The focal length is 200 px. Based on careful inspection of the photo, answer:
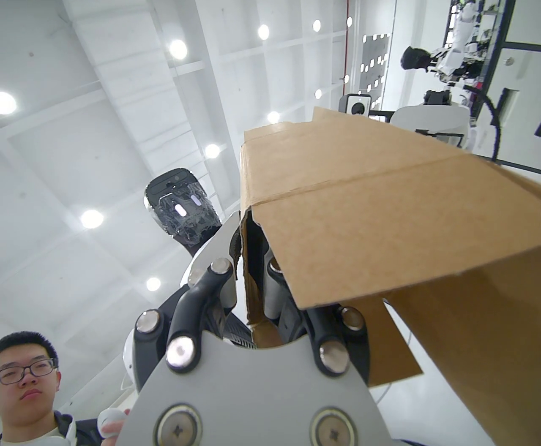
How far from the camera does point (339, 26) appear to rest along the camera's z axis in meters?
4.789

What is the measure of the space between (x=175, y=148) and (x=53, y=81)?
1.501 metres

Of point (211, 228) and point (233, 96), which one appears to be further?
point (233, 96)

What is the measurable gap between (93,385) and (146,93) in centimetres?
508.0

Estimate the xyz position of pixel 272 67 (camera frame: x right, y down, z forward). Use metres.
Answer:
(0.179, -3.045, 4.051)

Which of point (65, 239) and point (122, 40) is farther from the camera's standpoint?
point (65, 239)

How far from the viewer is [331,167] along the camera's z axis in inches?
4.22

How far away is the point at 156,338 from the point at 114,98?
3.243 meters

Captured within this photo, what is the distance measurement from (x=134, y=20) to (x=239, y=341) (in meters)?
3.554

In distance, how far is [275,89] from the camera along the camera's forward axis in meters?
4.279

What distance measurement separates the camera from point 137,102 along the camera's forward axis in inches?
99.68

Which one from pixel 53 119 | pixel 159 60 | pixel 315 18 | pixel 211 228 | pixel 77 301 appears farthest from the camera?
pixel 315 18

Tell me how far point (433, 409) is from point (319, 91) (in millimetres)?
6140

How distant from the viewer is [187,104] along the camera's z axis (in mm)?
3233

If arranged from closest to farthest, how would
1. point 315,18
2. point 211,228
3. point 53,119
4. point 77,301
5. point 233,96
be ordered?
1. point 211,228
2. point 53,119
3. point 77,301
4. point 233,96
5. point 315,18

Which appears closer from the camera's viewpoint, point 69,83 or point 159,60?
point 69,83

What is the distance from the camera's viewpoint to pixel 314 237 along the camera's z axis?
0.254ft

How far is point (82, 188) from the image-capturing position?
99.77 inches

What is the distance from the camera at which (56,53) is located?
2.020 m

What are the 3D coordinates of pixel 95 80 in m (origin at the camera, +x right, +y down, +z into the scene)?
(-2.043, -1.652, 2.321)

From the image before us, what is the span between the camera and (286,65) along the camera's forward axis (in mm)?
4262

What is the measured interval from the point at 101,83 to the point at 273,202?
343.7 centimetres

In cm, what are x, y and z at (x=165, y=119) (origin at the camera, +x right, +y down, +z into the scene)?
(-138.8, -135.9, 281.5)
